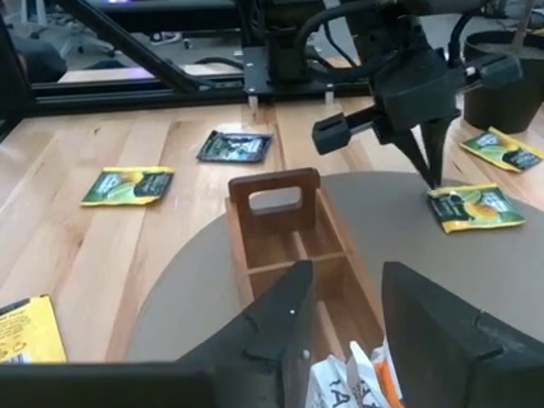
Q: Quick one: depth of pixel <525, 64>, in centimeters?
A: 42.5 centimeters
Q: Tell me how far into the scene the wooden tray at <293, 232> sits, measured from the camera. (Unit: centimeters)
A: 34.9 centimeters
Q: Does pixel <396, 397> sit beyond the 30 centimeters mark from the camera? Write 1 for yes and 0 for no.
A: 0
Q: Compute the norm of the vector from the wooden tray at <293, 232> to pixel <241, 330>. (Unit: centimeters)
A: 28.2 centimeters
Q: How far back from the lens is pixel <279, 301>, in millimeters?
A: 79 millimeters
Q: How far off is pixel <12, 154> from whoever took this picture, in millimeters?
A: 505 millimeters
